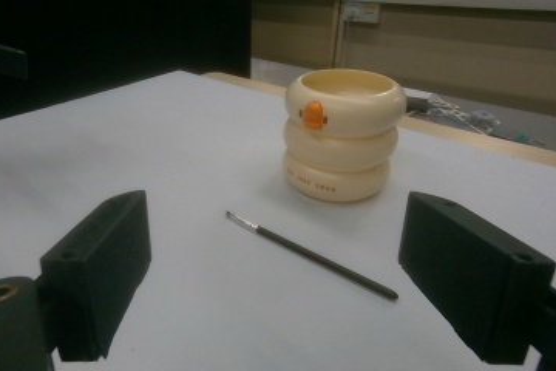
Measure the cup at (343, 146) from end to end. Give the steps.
Real size: about 13.0 cm
Edges: (342, 202), (346, 70)
Size in pixels = sqrt((346 - 342)^2 + (202 - 70)^2) = 132 px
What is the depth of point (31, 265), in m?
0.258
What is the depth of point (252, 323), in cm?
21.2
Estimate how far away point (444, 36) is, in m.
1.431
